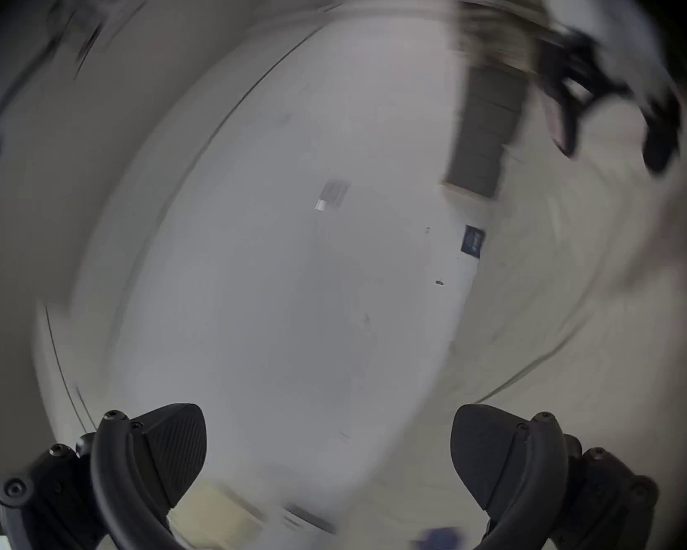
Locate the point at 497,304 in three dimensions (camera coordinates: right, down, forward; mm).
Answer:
(514, 89, 680)

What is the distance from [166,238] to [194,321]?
36.10 inches

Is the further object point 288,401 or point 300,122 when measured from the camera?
point 300,122

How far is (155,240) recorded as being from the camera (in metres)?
1.753

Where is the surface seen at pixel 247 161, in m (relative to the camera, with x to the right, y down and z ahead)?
(-0.790, -0.983, 1.763)

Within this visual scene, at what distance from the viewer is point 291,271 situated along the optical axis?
1.387m

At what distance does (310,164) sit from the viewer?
160.8 centimetres

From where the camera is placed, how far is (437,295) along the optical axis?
1195 mm

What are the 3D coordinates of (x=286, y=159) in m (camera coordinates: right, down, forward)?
(-0.422, -0.902, 1.669)

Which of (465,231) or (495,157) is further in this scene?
(465,231)

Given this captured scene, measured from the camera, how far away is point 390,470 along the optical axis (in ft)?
2.279

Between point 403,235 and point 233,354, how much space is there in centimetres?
125.2

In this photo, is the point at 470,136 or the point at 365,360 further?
the point at 365,360

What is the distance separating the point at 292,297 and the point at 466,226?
110.3 cm

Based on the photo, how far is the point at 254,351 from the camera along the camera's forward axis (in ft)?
4.229

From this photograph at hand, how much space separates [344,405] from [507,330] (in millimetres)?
913

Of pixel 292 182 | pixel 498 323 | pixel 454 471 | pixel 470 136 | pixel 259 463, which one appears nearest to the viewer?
pixel 454 471

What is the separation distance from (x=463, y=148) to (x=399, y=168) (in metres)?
0.548

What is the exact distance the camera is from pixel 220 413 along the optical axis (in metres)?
1.216

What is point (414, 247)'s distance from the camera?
1291 millimetres

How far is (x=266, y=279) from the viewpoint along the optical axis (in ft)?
4.604

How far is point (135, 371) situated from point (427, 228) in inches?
100.89

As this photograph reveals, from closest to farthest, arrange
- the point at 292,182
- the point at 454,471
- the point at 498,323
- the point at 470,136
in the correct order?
the point at 454,471, the point at 498,323, the point at 470,136, the point at 292,182
